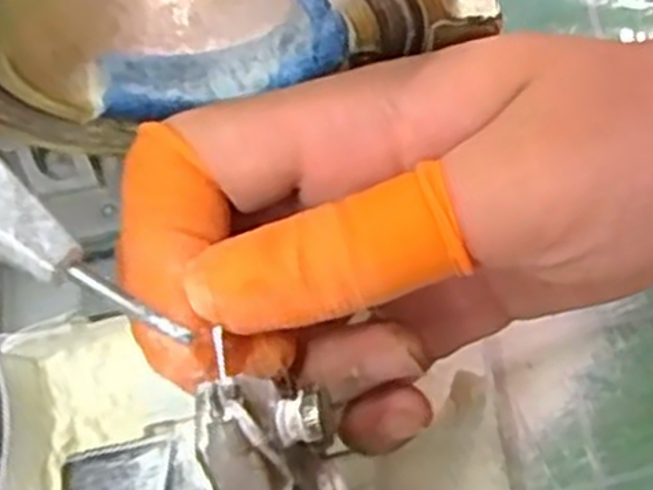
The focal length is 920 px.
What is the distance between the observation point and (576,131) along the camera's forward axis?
0.17m

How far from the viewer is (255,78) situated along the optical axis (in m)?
0.21

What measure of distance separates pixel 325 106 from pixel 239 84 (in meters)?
0.03

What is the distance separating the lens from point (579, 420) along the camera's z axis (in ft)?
0.96

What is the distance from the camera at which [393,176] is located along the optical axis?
0.18m

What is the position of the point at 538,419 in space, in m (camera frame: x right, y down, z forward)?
(0.068, 0.056, 0.296)

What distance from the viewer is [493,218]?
169 millimetres

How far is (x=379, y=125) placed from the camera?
0.18m

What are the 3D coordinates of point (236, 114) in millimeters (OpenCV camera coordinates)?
(-16, -26, 194)

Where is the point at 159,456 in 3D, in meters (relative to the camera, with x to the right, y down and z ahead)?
(-0.028, 0.038, 0.192)

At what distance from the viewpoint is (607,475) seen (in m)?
0.28

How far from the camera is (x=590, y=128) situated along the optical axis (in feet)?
0.56

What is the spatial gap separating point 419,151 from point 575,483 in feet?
0.50

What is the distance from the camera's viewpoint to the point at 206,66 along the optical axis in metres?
0.21
